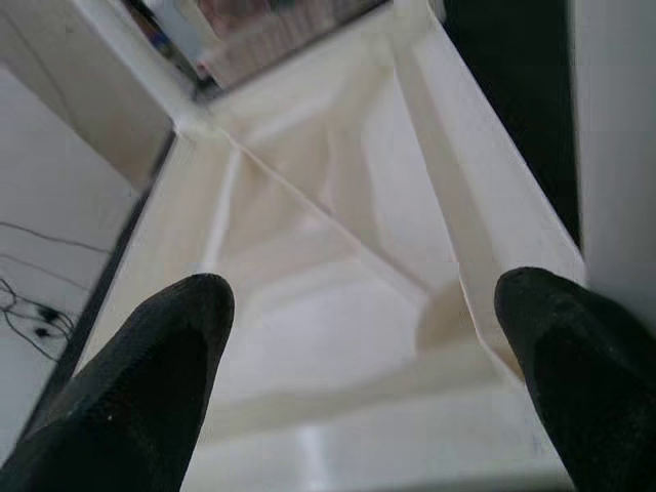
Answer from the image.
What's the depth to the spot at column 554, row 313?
0.077 metres

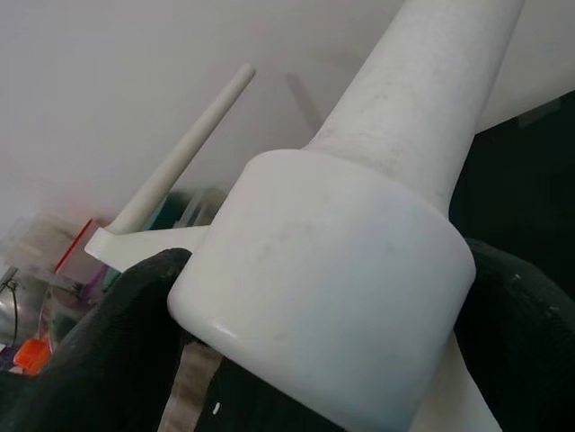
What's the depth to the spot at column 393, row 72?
0.097 metres

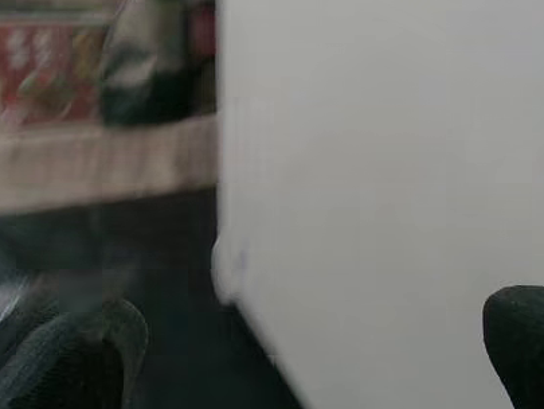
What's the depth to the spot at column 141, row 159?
1.125 metres

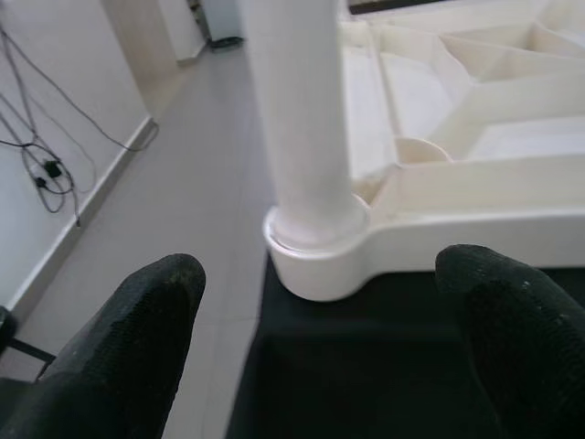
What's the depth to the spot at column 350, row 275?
0.209 metres

